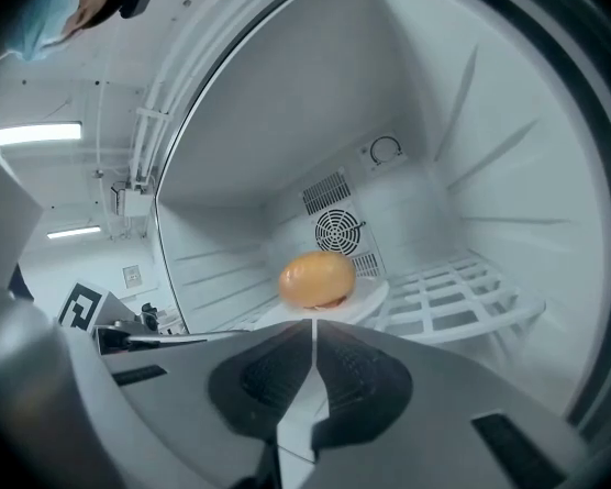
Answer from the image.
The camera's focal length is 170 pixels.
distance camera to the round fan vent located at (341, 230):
27cm
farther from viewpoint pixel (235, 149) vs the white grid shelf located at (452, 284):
pixel (235, 149)
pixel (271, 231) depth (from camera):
37cm
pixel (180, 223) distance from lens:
25cm
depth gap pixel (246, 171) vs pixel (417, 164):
6cm
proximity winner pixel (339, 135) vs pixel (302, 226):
pixel (339, 135)
